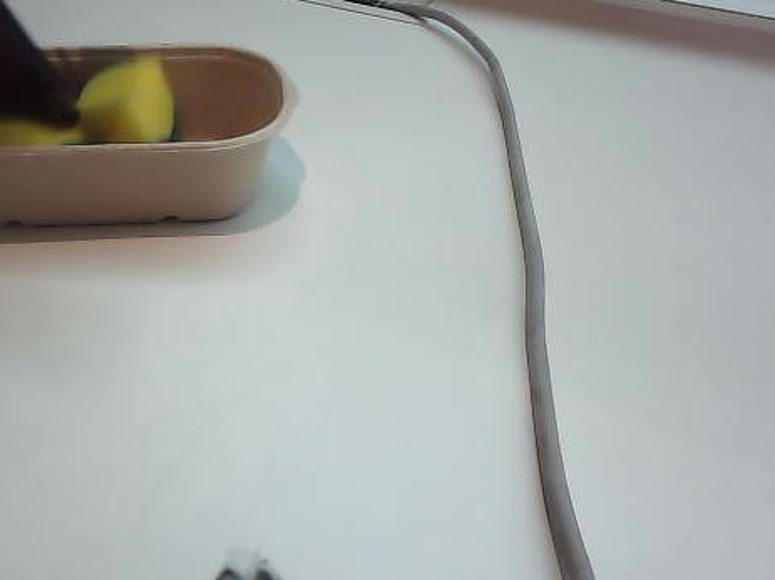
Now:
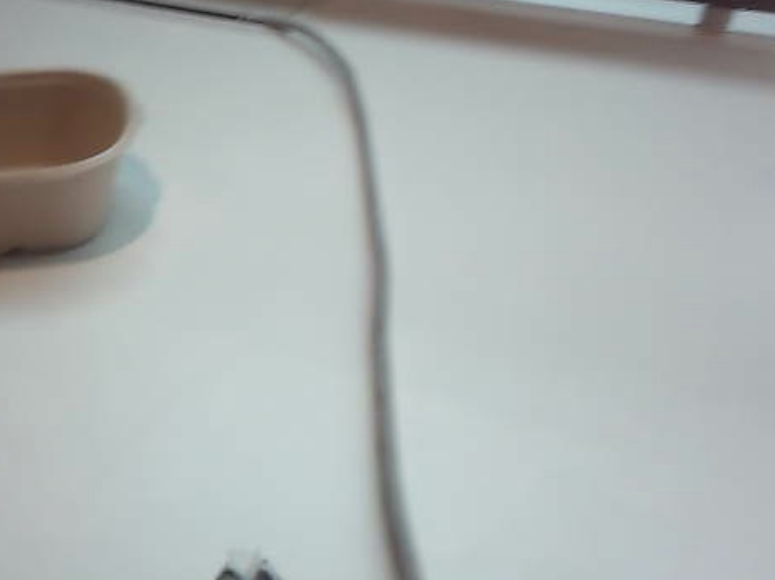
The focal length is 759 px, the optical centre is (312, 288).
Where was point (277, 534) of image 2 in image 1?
[434, 521]
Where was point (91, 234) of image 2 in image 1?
[239, 209]
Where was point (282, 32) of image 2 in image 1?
[420, 20]
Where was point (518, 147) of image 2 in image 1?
[673, 150]
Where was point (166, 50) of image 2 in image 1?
[306, 33]
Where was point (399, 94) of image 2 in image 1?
[544, 88]
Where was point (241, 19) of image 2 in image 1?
[379, 5]
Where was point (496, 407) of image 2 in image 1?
[660, 416]
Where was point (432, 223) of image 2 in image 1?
[584, 221]
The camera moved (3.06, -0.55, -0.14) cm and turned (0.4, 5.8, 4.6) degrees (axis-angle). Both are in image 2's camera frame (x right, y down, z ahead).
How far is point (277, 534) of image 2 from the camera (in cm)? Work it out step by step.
In image 1: (434, 521)
Lens distortion: small
With the camera's turn undone = (434, 521) rotated by (-0.4, -5.8, -4.6) degrees = (375, 517)
Shift in x = 375 − 277 = 98 px
Pixels from centre = 375 − 312 = 63 px
Depth = (focal length × move right − pixels from centre × move ahead) ÷ shift = (759 × 3.06 − 63 × (-0.14)) ÷ 98 = (2322.54 − (-8.82)) ÷ 98 = 2331.36 ÷ 98 = 23.8 cm
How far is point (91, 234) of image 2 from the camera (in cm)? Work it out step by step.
In image 1: (239, 209)
Lens distortion: small
With the camera's turn undone = (239, 209) rotated by (-0.4, -5.8, -4.6) degrees = (155, 222)
Shift in x = 155 − 91 = 64 px
Pixels from centre = 155 − 312 = -157 px
Depth = (focal length × move right − pixels from centre × move ahead) ÷ shift = (759 × 3.06 − (-157) × (-0.14)) ÷ 64 = (2322.54 − 21.98) ÷ 64 = 2300.56 ÷ 64 = 35.9 cm
